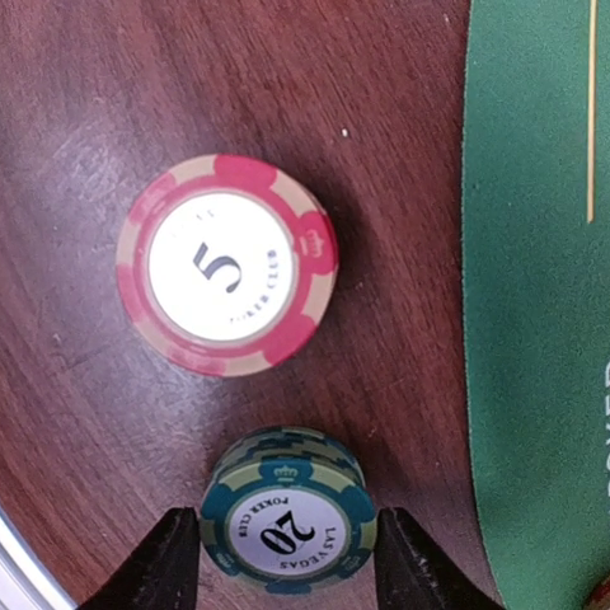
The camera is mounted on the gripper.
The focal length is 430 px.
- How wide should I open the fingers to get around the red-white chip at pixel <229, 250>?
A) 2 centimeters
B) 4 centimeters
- B)
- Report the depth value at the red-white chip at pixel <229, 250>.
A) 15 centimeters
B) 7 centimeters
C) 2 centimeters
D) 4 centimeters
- B)
